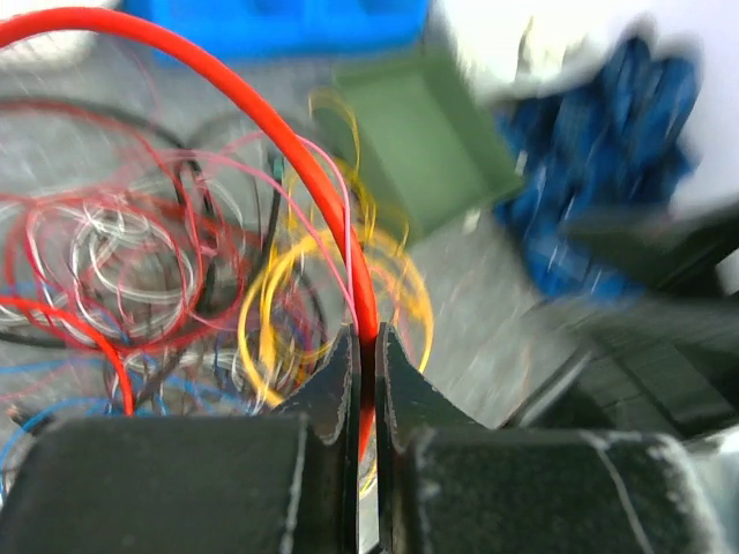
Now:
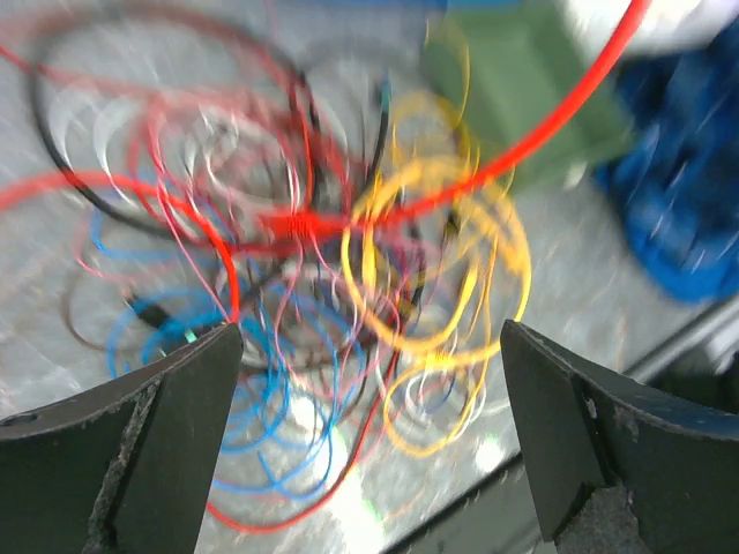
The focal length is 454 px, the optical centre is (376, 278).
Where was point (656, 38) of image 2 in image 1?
[537, 82]
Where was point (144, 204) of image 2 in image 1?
[27, 315]
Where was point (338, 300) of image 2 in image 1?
[241, 380]
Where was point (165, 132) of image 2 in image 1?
[46, 235]
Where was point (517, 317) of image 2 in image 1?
[423, 363]
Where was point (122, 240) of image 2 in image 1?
[5, 355]
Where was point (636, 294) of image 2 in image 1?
[540, 321]
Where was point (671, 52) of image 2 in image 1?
[556, 88]
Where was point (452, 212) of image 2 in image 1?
hidden
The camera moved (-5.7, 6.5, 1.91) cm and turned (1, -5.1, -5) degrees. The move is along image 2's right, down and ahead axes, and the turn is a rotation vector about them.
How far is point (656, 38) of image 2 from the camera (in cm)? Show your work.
Match in image 1: (537, 82)
Lens distortion: small
Without the rotation = (537, 82) rotated by (-1, 5.1, 5) degrees = (600, 101)
Shift in y = 101 - 38 = 63 px
Pixels from centre = 101 - 278 = -177 px
Depth = (focal length * move down - pixels from centre * move ahead) / shift = (454 * 6.5 - (-177) * 1.91) / 63 = (2951 - (-338.07)) / 63 = 3289.07 / 63 = 52.2 cm
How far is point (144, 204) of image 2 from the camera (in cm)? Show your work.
Match in image 1: (27, 315)
Lens distortion: small
Without the rotation = (27, 315) rotated by (-1, 5.1, 5) degrees = (85, 293)
Shift in y = 293 - 204 = 89 px
Pixels from centre = 293 - 278 = 15 px
Depth = (focal length * move down - pixels from centre * move ahead) / shift = (454 * 6.5 - 15 * 1.91) / 89 = (2951 - 28.65) / 89 = 2922.35 / 89 = 32.8 cm
